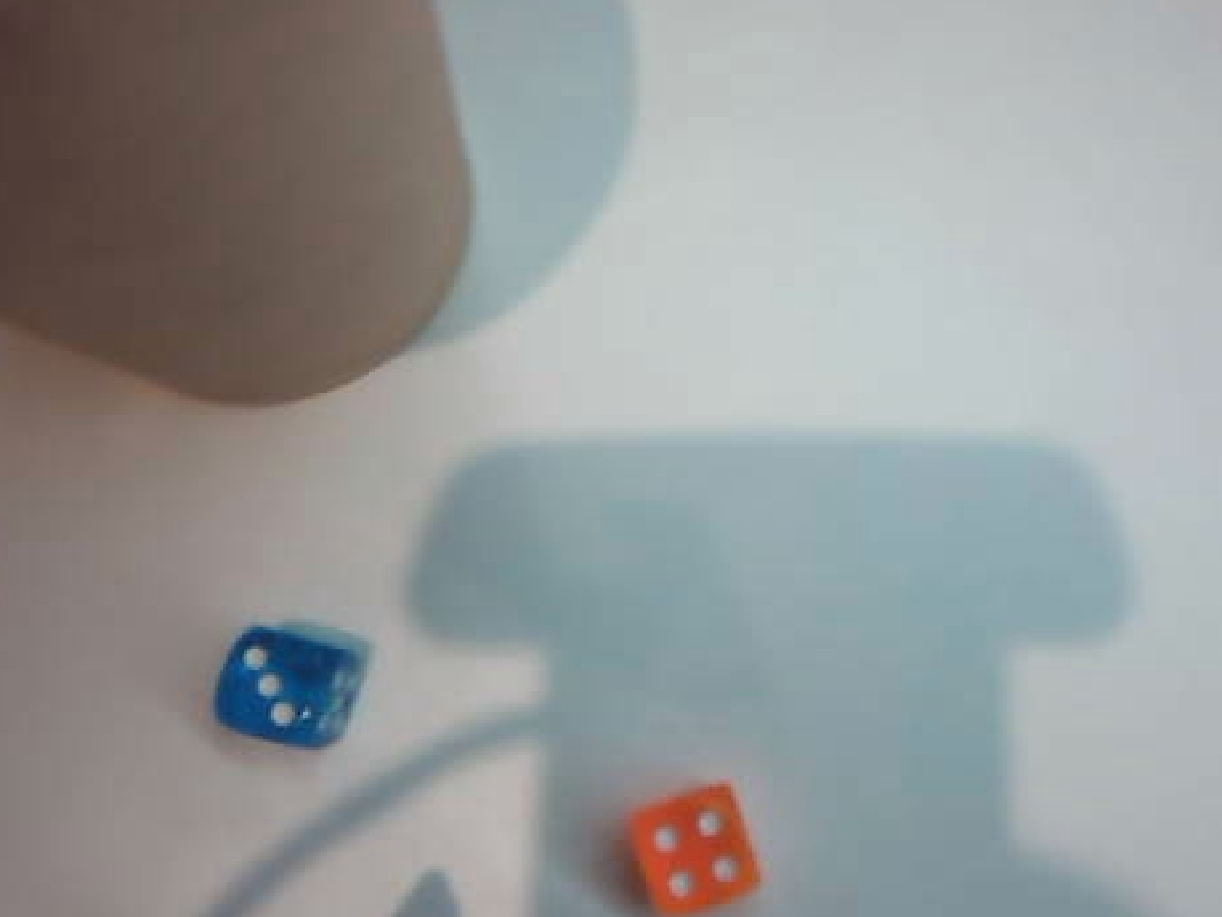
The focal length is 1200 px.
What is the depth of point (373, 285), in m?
0.130
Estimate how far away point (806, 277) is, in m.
0.156
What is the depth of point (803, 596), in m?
0.148
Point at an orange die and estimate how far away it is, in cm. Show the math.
Location: (694, 851)
Edge pixels: (674, 793), (707, 910)
Size in pixels = sqrt((707 - 674)^2 + (910 - 793)^2) = 122 px
True size ≈ 1.3 cm
Depth = focal length * true size / size in pixels = 1200 * 1.3 / 122 = 12.8 cm
